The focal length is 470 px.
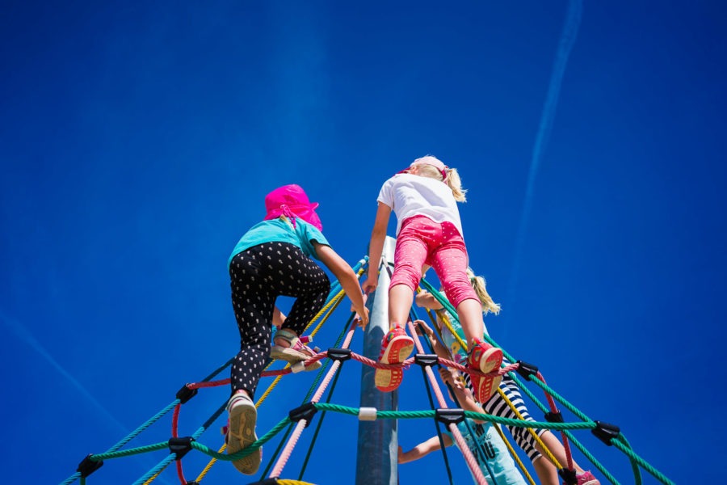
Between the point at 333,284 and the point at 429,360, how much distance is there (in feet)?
5.76

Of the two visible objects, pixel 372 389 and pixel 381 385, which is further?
pixel 372 389

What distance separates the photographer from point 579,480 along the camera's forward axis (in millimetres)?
2527

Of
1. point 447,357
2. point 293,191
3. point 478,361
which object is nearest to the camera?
point 478,361

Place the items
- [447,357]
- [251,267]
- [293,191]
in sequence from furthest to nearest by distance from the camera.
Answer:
[447,357], [293,191], [251,267]

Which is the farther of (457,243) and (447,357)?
(447,357)

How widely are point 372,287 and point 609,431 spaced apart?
1.75 m

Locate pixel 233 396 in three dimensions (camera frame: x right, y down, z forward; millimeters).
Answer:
(-538, 639, 1941)

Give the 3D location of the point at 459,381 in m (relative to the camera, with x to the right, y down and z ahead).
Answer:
(0.69, 1.00, 3.38)

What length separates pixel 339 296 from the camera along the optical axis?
3844mm

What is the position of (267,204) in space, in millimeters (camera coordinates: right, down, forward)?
(-597, -234, 2914)

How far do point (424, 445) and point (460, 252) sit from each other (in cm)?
195

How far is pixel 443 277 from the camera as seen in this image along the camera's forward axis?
8.57 ft

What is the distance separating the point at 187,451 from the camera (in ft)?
7.02

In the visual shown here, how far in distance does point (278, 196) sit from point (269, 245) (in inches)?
21.3

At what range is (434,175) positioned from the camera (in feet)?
11.3

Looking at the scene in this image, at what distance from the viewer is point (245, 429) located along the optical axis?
1945mm

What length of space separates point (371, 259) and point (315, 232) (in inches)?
26.8

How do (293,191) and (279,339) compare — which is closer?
(279,339)

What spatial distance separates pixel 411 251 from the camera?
8.52ft

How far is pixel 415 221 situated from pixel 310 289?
767 mm

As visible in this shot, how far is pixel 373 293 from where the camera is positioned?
135 inches

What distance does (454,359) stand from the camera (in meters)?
3.66
